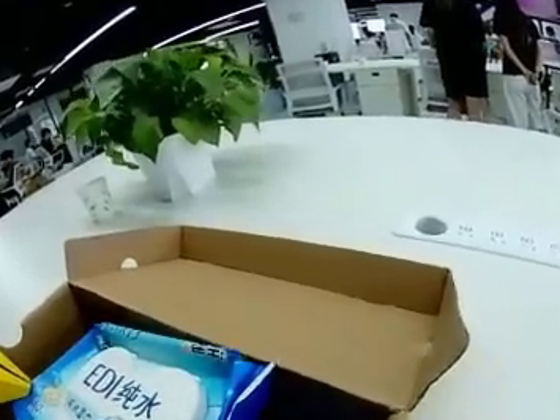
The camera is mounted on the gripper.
Estimate the distance from the camera to the flush socket strip at x=502, y=245.
[A] 50.7cm [B] 32.9cm
Answer:
[B]
What is the Euclidean distance between the spot at x=120, y=348 and the potted green plant at x=171, y=106?
[A] 44.3cm [B] 71.4cm [C] 115.1cm [D] 27.5cm
Answer:
[A]
Distance, the spot at x=393, y=354 to the flush socket strip at x=502, y=245?
[A] 11.8cm [B] 25.9cm
Answer:
[B]
Depth of the spot at x=245, y=16 minus depth of the potted green plant at x=171, y=106?
[A] 479.7cm [B] 768.0cm [C] 299.7cm
Answer:
[A]
How far is the open brown cardboard shoe box at x=328, y=327 beyond the spot at x=231, y=341 as seen from the camera?
[A] 3.5cm [B] 6.5cm [C] 1.0cm [D] 1.9cm
Answer:
[A]
Depth-wise, the spot at x=87, y=51 or the spot at x=218, y=363: which comes first?
[A] the spot at x=218, y=363 [B] the spot at x=87, y=51
Answer:
[A]
What is the distance between the open brown cardboard shoe box at x=328, y=327 and the spot at x=231, y=341, measured point to point?
[A] 6.8cm [B] 12.3cm [C] 2.1cm [D] 3.8cm
Answer:
[A]
Could you work out the distance between the spot at x=218, y=363 and the spot at x=392, y=198?
[A] 38.9cm [B] 164.8cm [C] 80.1cm [D] 18.9cm
Answer:
[A]
